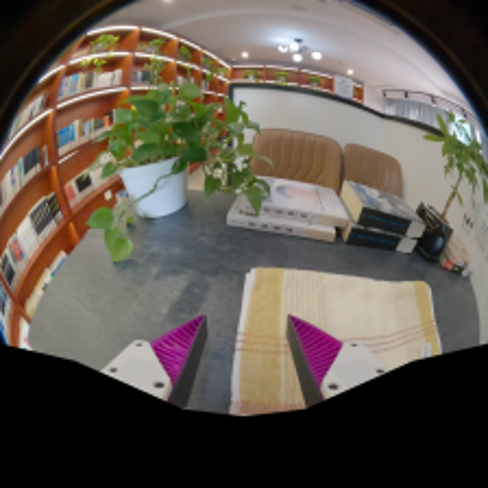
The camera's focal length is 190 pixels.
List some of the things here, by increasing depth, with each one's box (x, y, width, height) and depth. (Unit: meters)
- yellow striped cloth: [231, 268, 211, 148], 0.189 m
- potted green plant: [87, 83, 181, 178], 0.248 m
- black and beige book: [340, 181, 85, 56], 0.298 m
- black and beige book: [342, 218, 74, 35], 0.326 m
- white thick book: [261, 176, 88, 53], 0.358 m
- white thick book: [227, 194, 108, 48], 0.362 m
- brown leather chair: [344, 144, 59, 54], 0.746 m
- brown leather chair: [251, 129, 91, 65], 0.754 m

